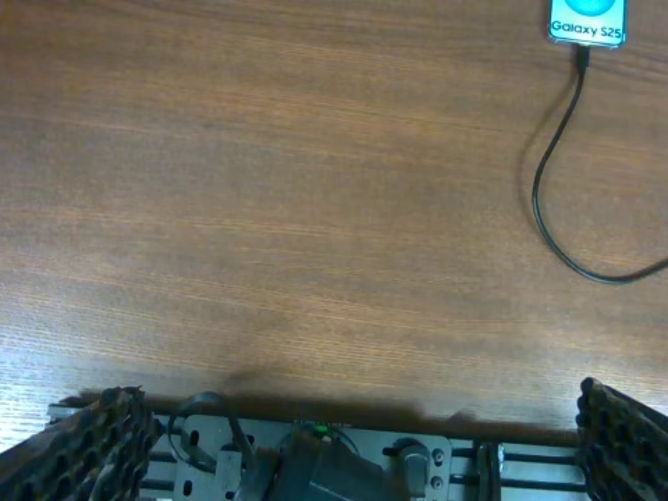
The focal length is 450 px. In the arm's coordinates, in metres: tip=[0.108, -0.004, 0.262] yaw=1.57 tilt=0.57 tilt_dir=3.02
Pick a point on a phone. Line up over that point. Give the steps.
Phone: pixel (586, 22)
Where the gripper would land: (342, 329)
Error right in the image ≈ 0.215 m
Error up in the image ≈ 0.273 m
Image right, in the arm's axes = (cos(yaw), sin(yaw)) = (cos(1.57), sin(1.57)) = (0.001, 1.000)
Image up, in the arm's axes = (-sin(yaw), cos(yaw)) = (-1.000, 0.001)
Move = error right · image right + error up · image up = 0.215 · (0.001, 1.000) + 0.273 · (-1.000, 0.001) = (-0.273, 0.215) m
New position = tip + move = (0.108, -0.004) + (-0.273, 0.215) = (-0.165, 0.211) m
Distance to move = √((-0.273)² + 0.215²) = 0.347 m
Lined up to begin with (within 0.02 m)? 0.347 ≥ 0.02, so no
